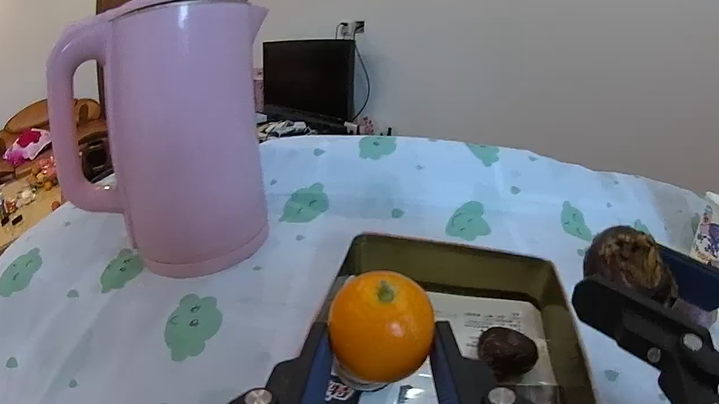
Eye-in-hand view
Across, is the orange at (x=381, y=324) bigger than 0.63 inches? Yep.
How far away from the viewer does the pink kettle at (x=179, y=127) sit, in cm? 21.2
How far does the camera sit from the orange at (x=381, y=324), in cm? 9.9
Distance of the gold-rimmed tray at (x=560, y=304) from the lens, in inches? 8.1
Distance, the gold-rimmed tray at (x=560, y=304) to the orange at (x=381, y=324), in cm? 15.9
